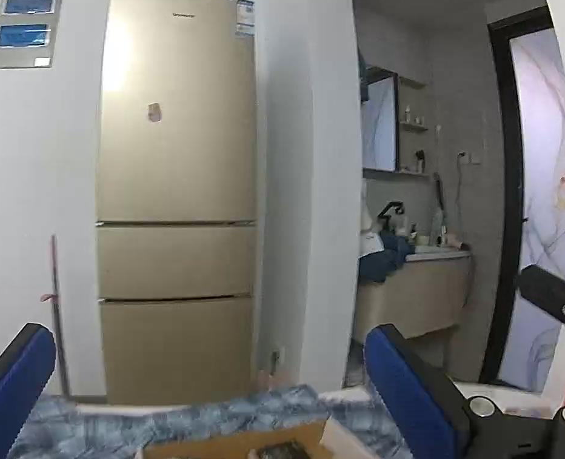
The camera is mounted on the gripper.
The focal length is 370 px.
From where the picture was taken, the spot at pixel (174,313) is about 117.5 cm away.
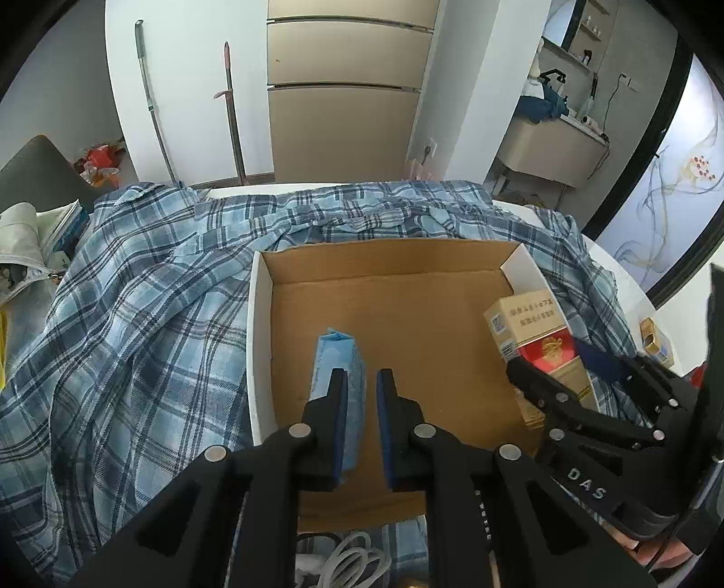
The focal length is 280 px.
From where the picture was taken, the spot at pixel (420,243) is about 21.8 cm away.
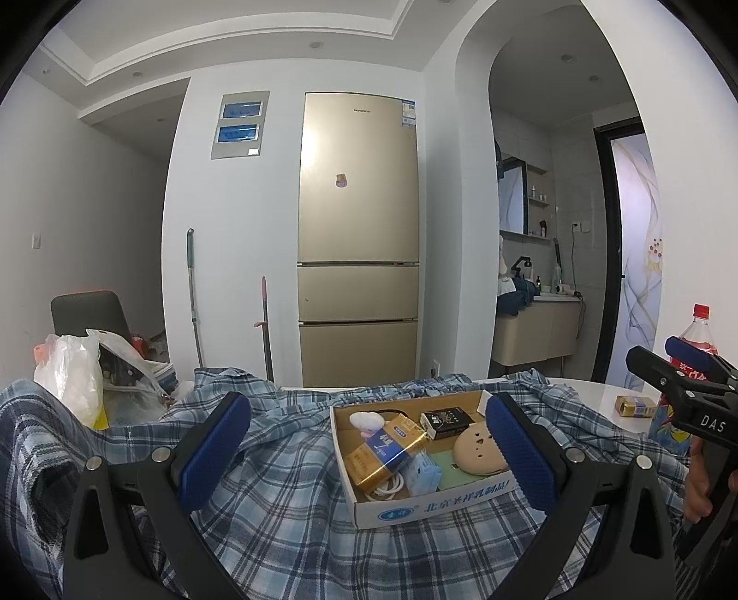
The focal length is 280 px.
From where the picture was taken, the spot at pixel (495,412) is about 10.2 cm away.
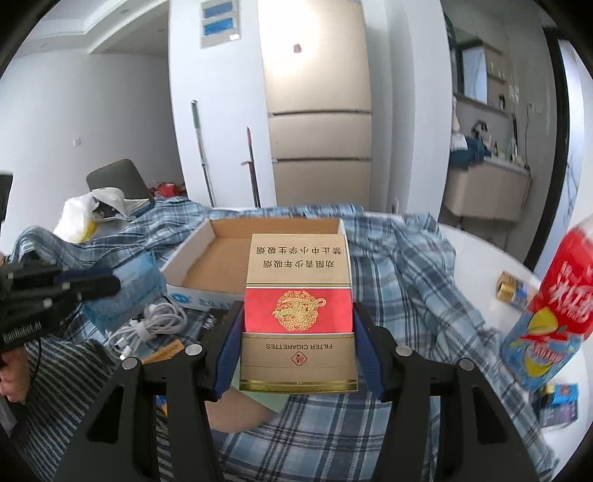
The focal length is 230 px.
From where the picture was taken, the spot at pixel (156,124) is about 250.9 cm away.
